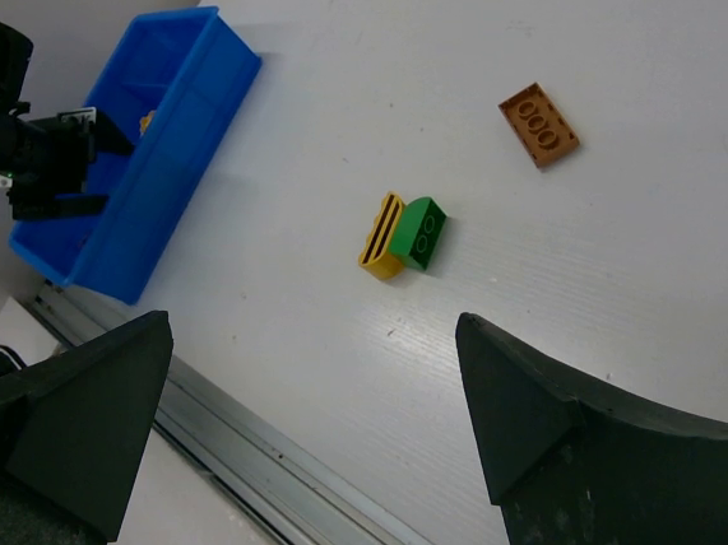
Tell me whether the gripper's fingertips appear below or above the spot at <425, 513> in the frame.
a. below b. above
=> b
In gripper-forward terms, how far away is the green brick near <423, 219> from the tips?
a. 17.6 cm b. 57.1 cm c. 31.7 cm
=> a
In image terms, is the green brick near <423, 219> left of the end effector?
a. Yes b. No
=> b
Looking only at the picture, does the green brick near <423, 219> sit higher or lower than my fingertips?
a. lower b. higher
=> b
